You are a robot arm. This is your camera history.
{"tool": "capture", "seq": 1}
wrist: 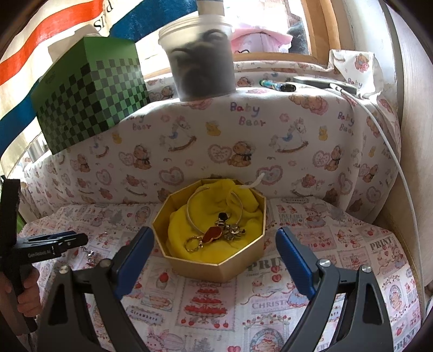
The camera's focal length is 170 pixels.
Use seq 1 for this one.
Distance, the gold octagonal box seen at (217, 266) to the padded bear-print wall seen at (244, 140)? 0.133 meters
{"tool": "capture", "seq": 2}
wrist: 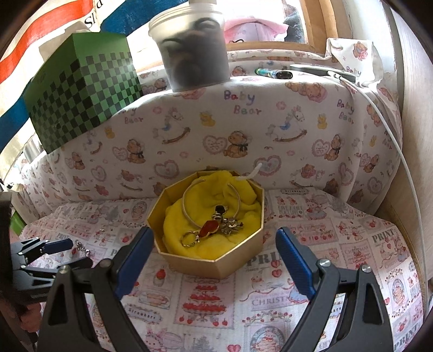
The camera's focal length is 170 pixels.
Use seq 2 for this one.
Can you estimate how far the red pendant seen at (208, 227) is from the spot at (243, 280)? 0.064 meters
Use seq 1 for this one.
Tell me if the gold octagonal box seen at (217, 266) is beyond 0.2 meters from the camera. nope
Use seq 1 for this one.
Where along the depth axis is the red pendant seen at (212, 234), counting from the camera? 0.170 meters
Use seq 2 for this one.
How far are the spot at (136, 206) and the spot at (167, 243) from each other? 0.122 meters
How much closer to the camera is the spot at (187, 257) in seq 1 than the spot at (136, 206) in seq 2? 0.100 meters
